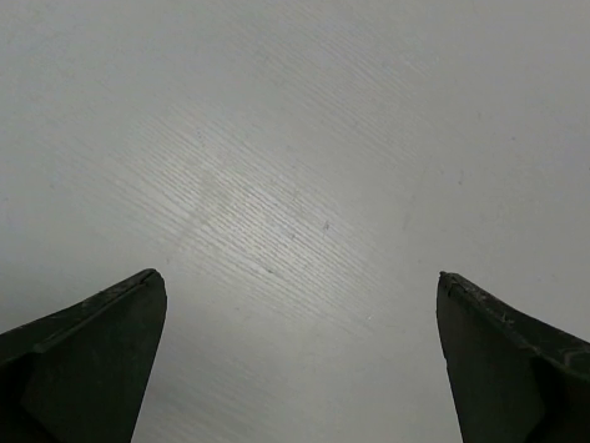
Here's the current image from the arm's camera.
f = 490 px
the surface at (x=152, y=283) distance from the surface at (x=328, y=185) (cm) = 23
farther one between the surface at (x=152, y=283) and the surface at (x=409, y=393) = surface at (x=409, y=393)
true distance the surface at (x=386, y=270) to the surface at (x=116, y=145) (cm) = 20
